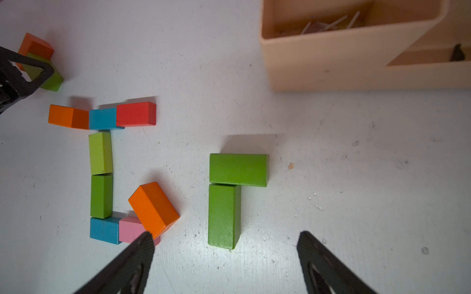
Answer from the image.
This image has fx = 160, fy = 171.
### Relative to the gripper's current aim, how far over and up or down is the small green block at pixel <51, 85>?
13.0 inches to the left / 1.9 inches up

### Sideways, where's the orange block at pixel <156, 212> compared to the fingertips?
3.5 inches to the left

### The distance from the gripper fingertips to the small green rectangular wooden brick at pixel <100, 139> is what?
10.2 inches

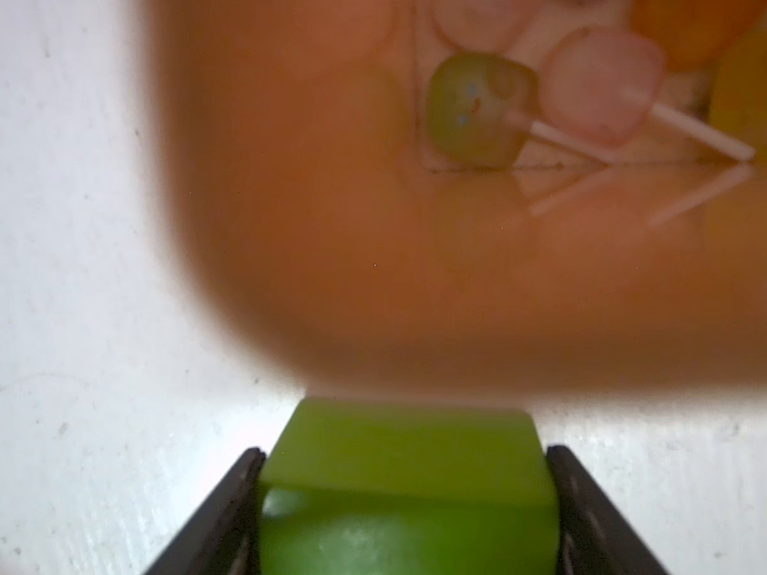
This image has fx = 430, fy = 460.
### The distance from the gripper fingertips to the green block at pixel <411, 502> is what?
0.7 inches

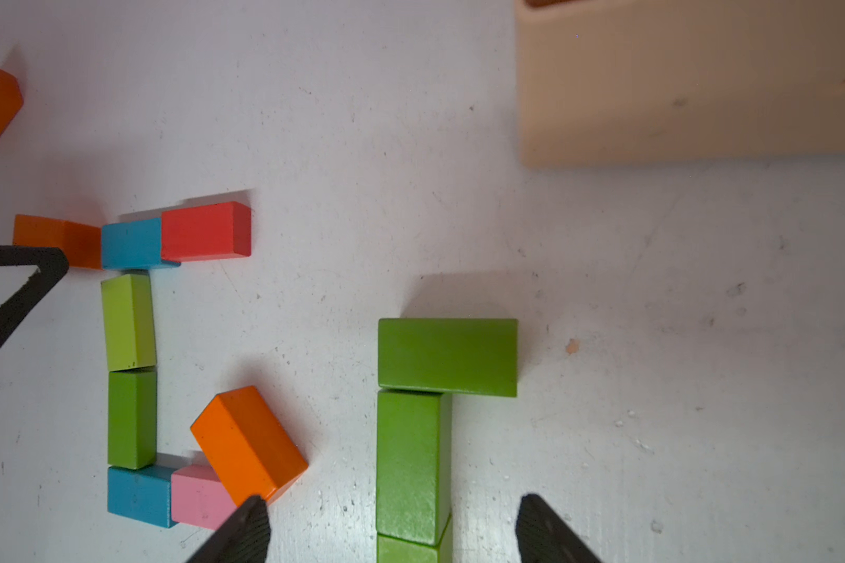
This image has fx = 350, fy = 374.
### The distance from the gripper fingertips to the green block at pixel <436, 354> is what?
2.7 inches

